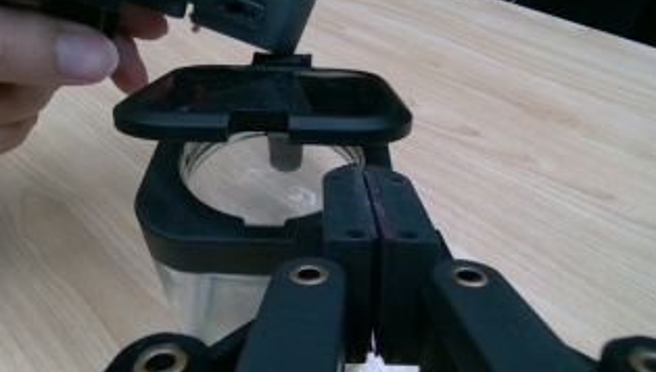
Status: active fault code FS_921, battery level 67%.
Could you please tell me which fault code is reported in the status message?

FS_921

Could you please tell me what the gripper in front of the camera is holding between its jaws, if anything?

Nothing clearly visible

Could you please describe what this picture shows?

Black gripper jaws are in front of a clear container with a raised black lid on a light wooden table, with a person's hand and a black device at the upper left.

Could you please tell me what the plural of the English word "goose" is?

Geese

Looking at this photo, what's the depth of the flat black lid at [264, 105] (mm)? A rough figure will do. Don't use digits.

one hundred thirty-nine millimetres

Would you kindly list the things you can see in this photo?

Clear container, black lid, gripper jaws, hand, black device, wooden table

